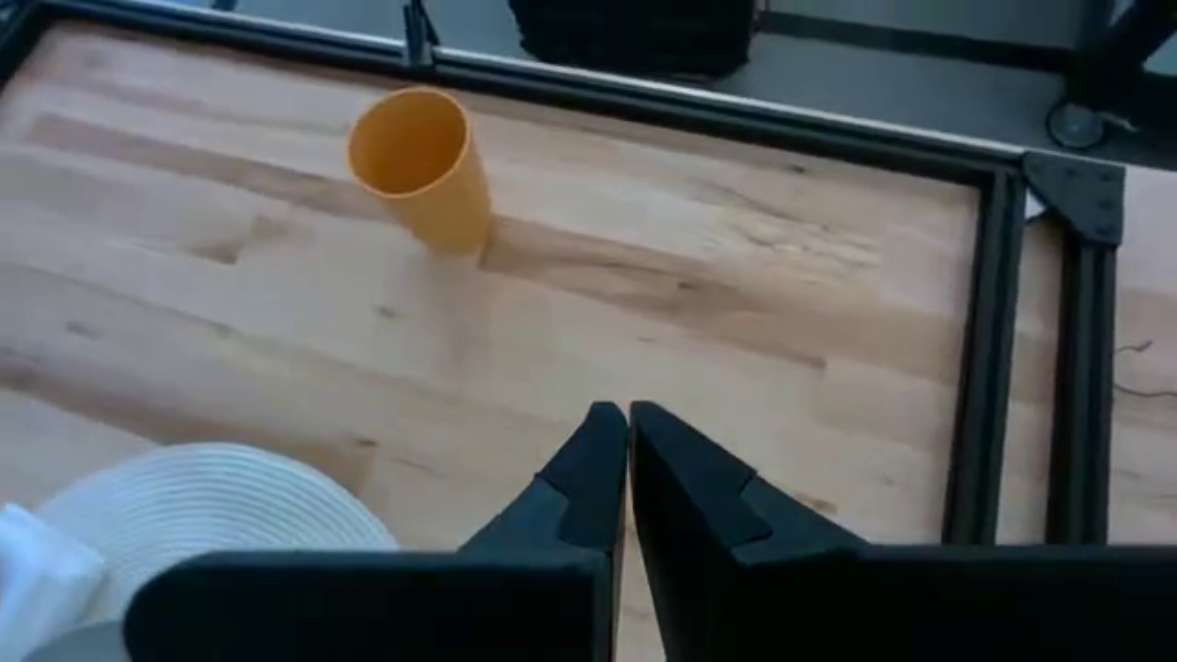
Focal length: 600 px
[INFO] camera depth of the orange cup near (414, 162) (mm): 411
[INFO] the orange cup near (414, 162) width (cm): 7.3
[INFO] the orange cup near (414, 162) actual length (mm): 110
